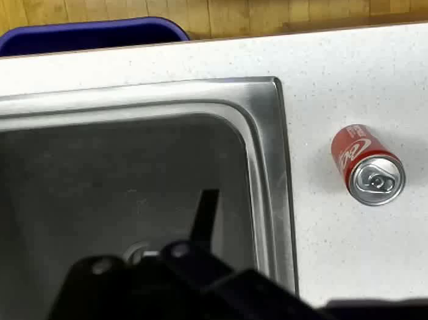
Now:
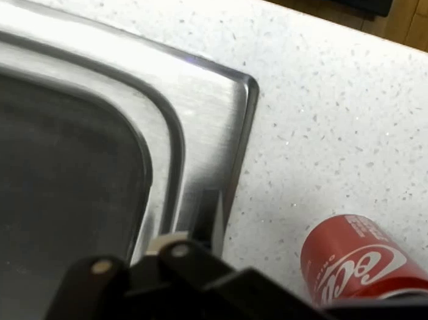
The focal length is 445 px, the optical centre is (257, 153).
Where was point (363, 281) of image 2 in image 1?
[351, 159]
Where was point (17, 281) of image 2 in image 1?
[188, 218]
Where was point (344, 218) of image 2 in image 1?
[345, 129]
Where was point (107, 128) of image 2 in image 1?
[203, 119]
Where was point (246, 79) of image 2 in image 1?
[272, 79]
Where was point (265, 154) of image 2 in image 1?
[295, 111]
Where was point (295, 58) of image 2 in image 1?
[293, 59]
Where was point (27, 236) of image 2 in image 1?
[184, 193]
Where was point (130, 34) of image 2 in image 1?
[209, 79]
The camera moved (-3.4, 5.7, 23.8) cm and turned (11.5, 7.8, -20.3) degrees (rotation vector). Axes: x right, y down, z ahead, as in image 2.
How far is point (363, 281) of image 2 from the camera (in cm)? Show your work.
Same point in image 1: (351, 159)
Lens distortion: small
Corrected for the turn = (351, 159) rotated by (-11.5, -7.8, 20.3) degrees = (268, 269)
Disparity in x = 268 - 363 = -95 px
Pixels from centre = 268 - 257 = 11 px
Depth = (focal length * move right - pixels from centre * move ahead) / disparity = (445 * (-3.4) - 11 * 23.8) / (-95) = (-1513 - 261.8) / (-95) = -1774.8 / (-95) = 18.7 cm
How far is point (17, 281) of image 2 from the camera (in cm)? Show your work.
Same point in image 1: (188, 218)
Lens distortion: small
Corrected for the turn = (188, 218) rotated by (-11.5, -7.8, 20.3) degrees = (84, 273)
Disparity in x = 84 - 17 = 67 px
Pixels from centre = 84 - 257 = -173 px
Depth = (focal length * move right - pixels from centre * move ahead) / disparity = (445 * (-3.4) - (-173) * 23.8) / 67 = (-1513 - (-4117.4)) / 67 = 2604.4 / 67 = 38.9 cm
